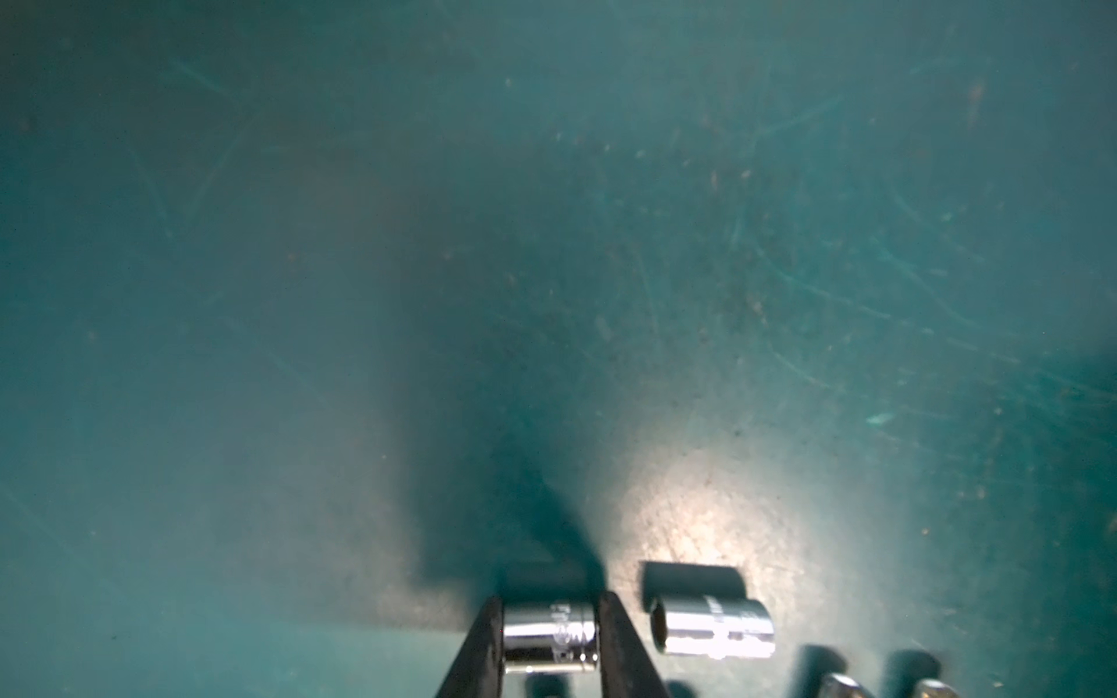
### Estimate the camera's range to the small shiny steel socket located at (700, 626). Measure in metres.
0.091 meters

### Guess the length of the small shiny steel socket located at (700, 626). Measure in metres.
0.029 meters

